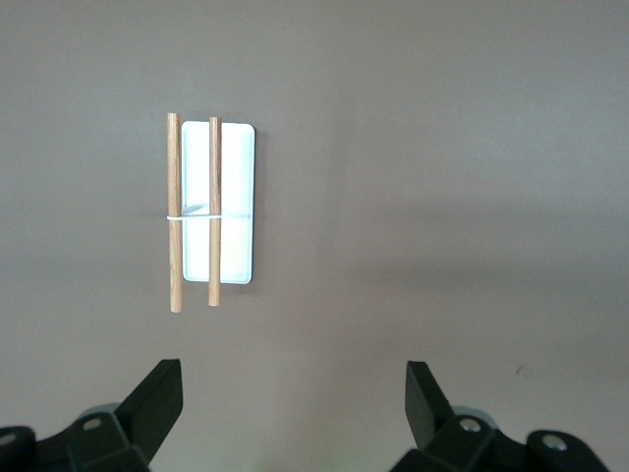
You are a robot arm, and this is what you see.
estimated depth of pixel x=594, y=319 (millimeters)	609
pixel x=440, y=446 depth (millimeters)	94
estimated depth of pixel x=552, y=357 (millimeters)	623
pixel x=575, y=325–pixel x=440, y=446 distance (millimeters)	652
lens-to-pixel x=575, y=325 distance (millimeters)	611
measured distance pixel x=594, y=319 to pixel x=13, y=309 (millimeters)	946
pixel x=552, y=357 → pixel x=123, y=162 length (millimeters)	750
